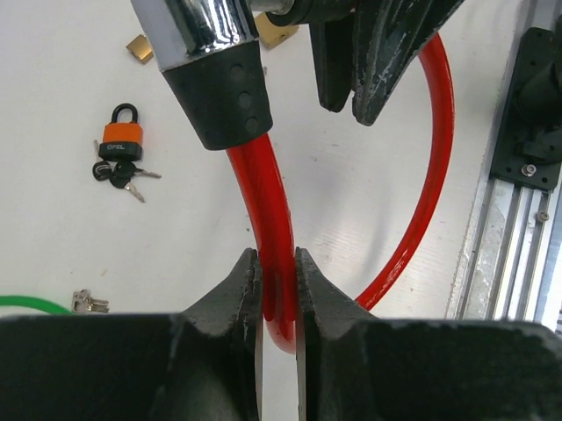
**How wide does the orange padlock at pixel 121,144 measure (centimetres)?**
Roughly 4.3 cm.

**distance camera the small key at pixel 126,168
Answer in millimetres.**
Roughly 403 mm.

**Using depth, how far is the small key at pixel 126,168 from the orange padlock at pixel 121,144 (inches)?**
Roughly 1.1 in.

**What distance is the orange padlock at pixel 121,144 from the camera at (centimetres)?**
Roughly 39.3 cm.

